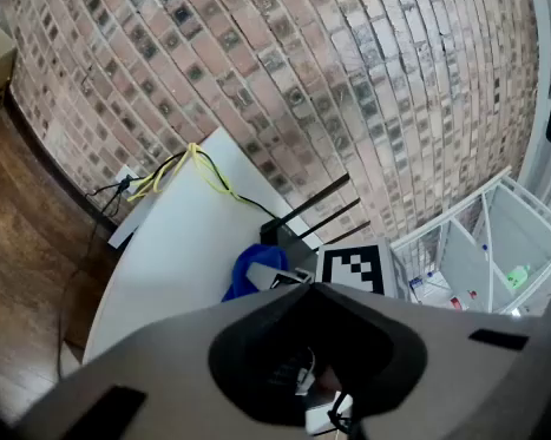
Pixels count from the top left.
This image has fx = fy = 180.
Query: Which lies at the greater depth: pixel (358, 143) or pixel (161, 195)?
Result: Pixel (358, 143).
Query: Which has the lower depth value, pixel (153, 222) or pixel (202, 81)?
Result: Pixel (153, 222).
Query: Determine whether pixel (188, 130) is positioned at a distance of less than 0.7 metres from the camera.
Result: Yep.
Query: Could you estimate how far pixel (306, 214) is from the camera?
Result: About 0.722 metres.
Query: Judging from the image, how far is pixel (202, 81) from pixel (161, 195)?
Result: About 0.360 metres.
Query: How far is pixel (301, 266) from where the picture was taken?
Result: About 0.395 metres.
Query: Roughly how far is pixel (306, 214) from pixel (358, 143) in the actual scene?
Result: About 0.346 metres.
